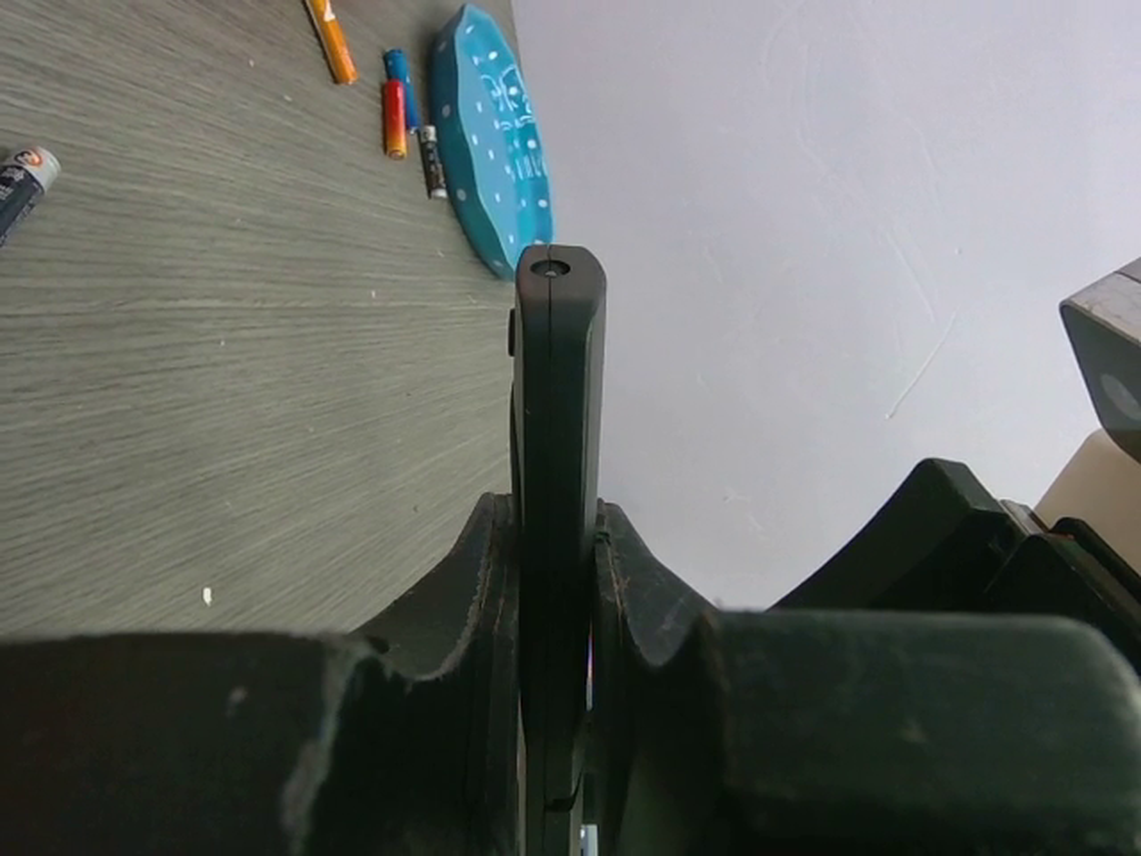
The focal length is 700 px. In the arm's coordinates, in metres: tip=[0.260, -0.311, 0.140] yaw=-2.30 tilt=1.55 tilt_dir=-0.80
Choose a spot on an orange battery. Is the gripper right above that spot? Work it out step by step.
Orange battery: pixel (394, 90)
Spot straight below the gripper: (91, 586)
Offset right in the picture ≈ 0.038 m
Offset up in the picture ≈ 0.297 m
Picture right, in the arm's axes = (cos(yaw), sin(yaw)) = (cos(-2.30), sin(-2.30)) = (-0.666, -0.746)
Picture up, in the arm's axes = (-sin(yaw), cos(yaw)) = (0.746, -0.666)
Move = offset right × picture right + offset up × picture up = 0.038 × (-0.666, -0.746) + 0.297 × (0.746, -0.666) = (0.196, -0.226) m
Target = tip + move = (0.260, -0.311) + (0.196, -0.226) = (0.456, -0.537) m
Length of the move = √(0.196² + (-0.226)²) = 0.299 m
Lined up (within 0.02 m)? 0.299 ≥ 0.02, so no
